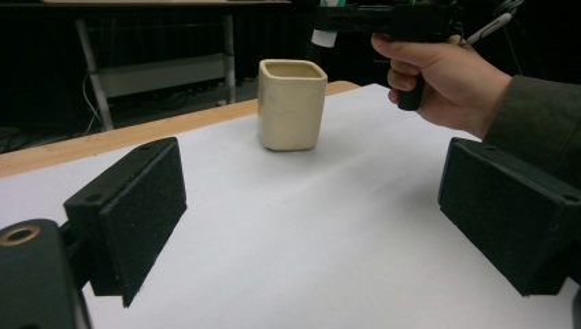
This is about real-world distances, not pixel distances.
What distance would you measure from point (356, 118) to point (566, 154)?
32.8cm

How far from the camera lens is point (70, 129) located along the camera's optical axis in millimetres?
1602

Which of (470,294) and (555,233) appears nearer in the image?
(555,233)

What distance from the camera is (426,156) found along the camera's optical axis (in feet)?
1.453

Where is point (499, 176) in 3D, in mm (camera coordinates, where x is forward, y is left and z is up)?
(76, -54, -3)

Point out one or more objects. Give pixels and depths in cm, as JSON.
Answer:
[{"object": "cream cup", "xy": [292, 104], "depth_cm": 38.0}]

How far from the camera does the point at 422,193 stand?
36.7 centimetres

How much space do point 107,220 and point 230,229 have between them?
0.785ft

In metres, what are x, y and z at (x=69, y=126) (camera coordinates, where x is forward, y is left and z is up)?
(1.567, 1.176, 0.203)

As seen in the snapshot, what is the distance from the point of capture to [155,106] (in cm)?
207.2

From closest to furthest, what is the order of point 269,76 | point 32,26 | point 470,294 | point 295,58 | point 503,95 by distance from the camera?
point 470,294 < point 503,95 < point 269,76 < point 32,26 < point 295,58

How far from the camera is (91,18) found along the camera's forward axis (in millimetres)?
907

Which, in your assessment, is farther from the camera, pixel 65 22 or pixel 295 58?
pixel 295 58

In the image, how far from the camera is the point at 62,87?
4.717 feet

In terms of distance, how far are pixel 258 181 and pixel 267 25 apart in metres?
2.368

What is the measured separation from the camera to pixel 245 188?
353mm

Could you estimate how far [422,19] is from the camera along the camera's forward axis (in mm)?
271

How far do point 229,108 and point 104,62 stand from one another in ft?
5.320
